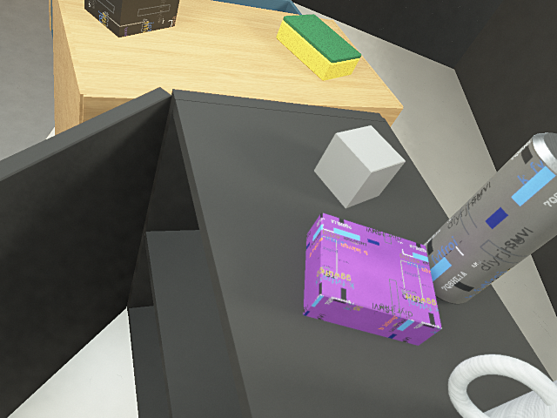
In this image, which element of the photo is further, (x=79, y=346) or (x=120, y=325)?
(x=120, y=325)

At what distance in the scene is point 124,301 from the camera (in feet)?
2.061

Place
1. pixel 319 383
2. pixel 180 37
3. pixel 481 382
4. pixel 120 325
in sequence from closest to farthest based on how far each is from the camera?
pixel 319 383
pixel 481 382
pixel 180 37
pixel 120 325

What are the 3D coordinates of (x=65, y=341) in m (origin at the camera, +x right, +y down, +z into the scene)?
(-0.259, 0.161, 0.526)

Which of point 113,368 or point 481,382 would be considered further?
point 113,368

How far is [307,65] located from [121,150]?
14.17 inches

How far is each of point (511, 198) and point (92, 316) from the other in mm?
497

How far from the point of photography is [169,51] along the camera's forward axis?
0.536 metres

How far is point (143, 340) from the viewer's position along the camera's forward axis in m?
0.621

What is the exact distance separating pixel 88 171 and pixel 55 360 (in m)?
0.320

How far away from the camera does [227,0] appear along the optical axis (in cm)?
81.5

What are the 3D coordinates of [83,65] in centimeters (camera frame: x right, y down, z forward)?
(-20.9, -15.3, 46.2)

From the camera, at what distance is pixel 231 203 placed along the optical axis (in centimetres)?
32.0

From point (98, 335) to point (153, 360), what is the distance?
8.7 cm

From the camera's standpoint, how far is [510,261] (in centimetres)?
28.7

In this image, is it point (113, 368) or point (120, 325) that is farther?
point (120, 325)

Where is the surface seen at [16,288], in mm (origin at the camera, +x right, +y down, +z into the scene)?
(-216, 66, 357)

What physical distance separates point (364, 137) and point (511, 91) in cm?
128.3

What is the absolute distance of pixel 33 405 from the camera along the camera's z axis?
537 mm

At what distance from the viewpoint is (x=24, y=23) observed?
2276mm

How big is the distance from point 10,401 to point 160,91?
0.400 m

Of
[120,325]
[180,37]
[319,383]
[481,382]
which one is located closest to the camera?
[319,383]

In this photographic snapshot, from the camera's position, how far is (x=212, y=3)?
660 mm
